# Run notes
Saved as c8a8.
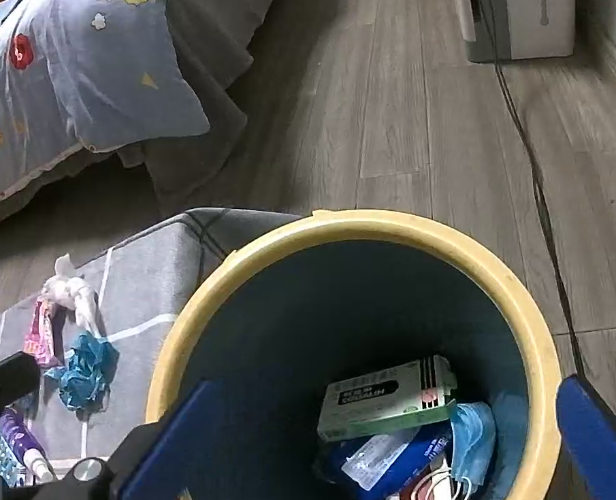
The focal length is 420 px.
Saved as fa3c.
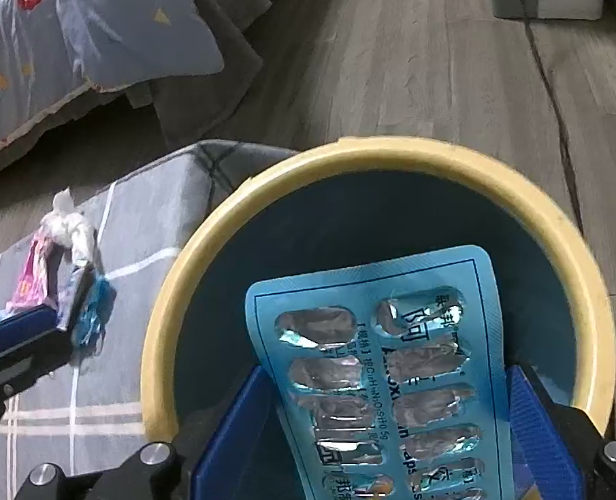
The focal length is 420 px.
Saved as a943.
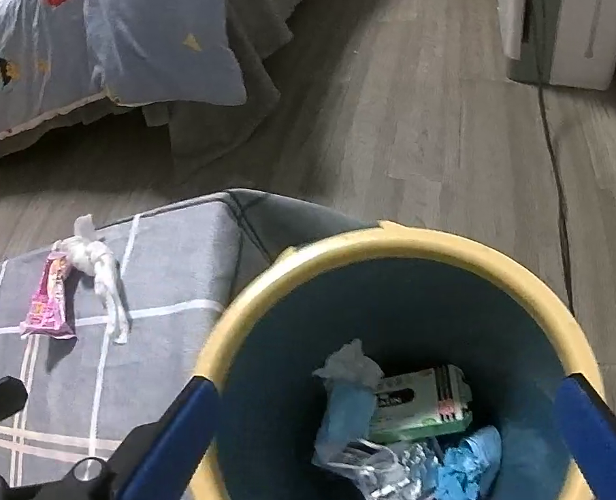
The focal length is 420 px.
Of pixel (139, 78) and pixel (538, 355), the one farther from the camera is pixel (139, 78).
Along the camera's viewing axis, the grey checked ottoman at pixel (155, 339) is 332 mm out.
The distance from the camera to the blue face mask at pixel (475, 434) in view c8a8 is 323 mm.
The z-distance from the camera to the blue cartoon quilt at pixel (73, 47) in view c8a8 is 567 mm.
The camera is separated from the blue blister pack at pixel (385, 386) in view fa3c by 104 mm.
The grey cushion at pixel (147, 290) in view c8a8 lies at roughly 376 mm from the camera.
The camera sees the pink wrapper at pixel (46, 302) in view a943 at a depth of 381 mm.
